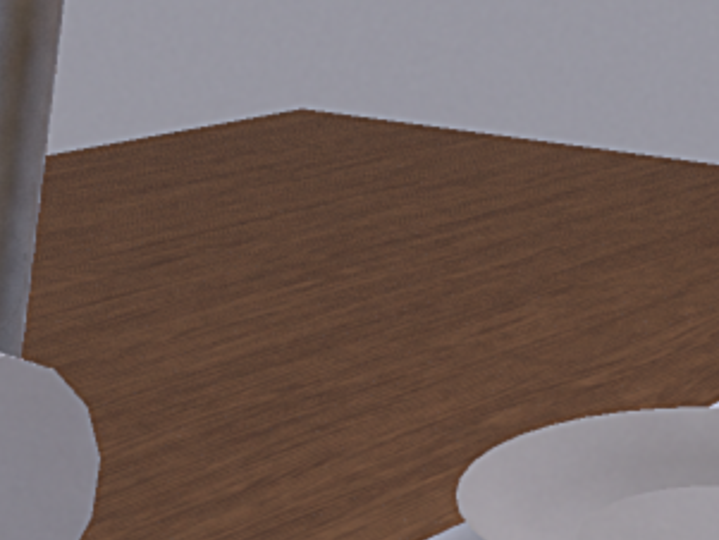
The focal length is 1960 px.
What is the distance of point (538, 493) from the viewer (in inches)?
30.64

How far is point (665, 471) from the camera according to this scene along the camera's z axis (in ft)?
2.663

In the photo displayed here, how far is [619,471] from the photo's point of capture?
0.808m

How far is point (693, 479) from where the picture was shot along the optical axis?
2.653ft
